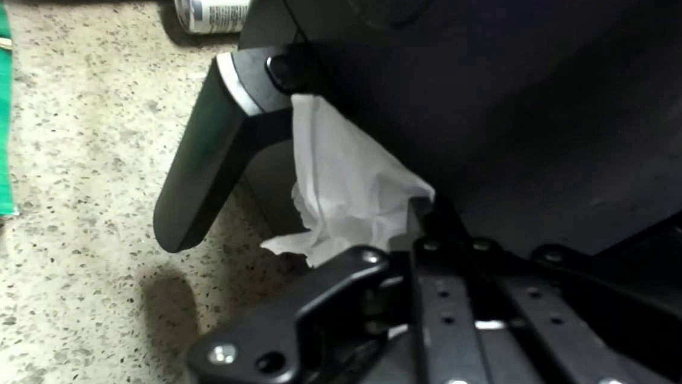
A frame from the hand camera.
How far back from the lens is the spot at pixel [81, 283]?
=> 26.7 centimetres from the camera.
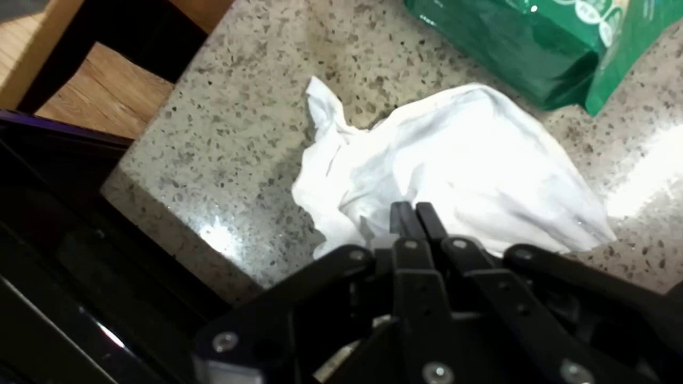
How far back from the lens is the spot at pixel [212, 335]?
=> 8.5 centimetres from the camera.
